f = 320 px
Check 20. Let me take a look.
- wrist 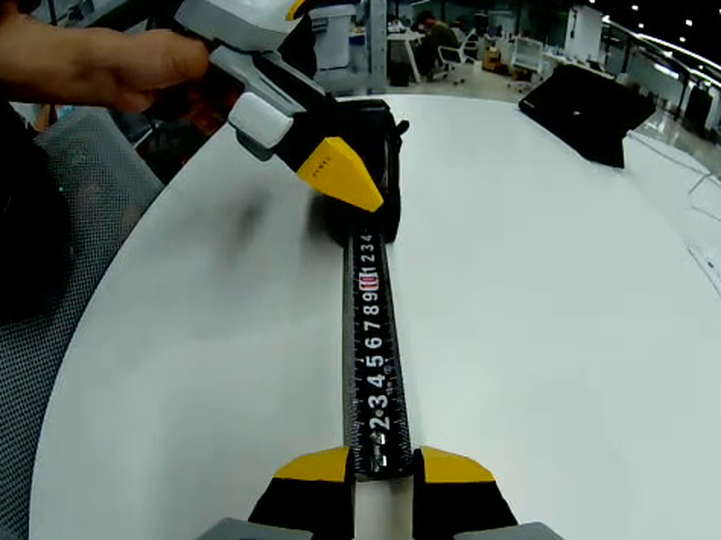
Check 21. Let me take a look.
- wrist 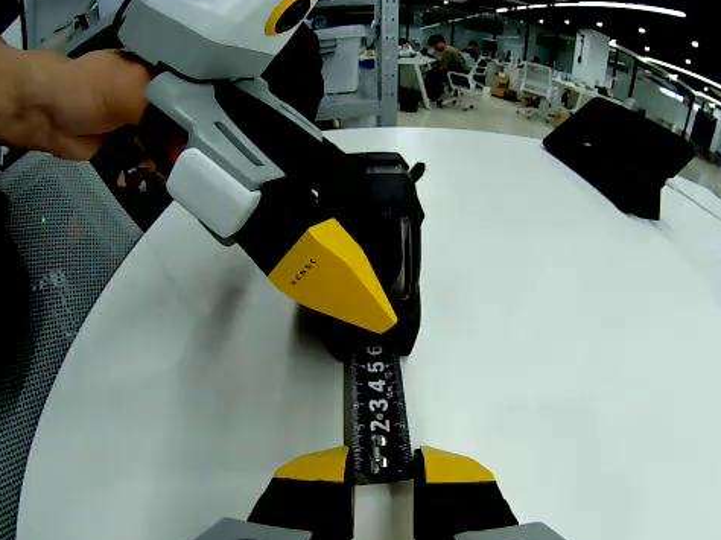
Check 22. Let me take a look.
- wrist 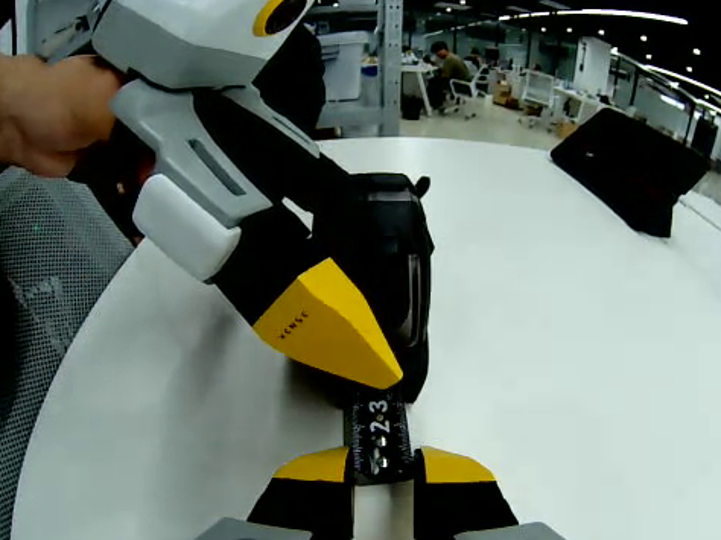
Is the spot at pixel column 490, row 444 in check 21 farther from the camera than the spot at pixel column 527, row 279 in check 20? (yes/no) No
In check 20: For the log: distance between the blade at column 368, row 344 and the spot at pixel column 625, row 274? ~0.213 metres
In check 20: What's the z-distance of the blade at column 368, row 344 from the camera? ~0.141 metres
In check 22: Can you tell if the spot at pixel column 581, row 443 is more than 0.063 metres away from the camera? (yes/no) Yes
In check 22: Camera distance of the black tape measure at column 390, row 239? ~0.117 metres
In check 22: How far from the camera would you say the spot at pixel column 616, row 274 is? ~0.215 metres
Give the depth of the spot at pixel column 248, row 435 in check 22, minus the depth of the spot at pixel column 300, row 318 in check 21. -0.058 metres
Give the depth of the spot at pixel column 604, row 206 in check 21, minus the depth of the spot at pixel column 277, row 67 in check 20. 0.109 metres
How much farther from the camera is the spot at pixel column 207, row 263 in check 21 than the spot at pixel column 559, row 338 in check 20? 0.082 metres
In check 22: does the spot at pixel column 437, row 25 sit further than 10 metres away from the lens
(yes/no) No
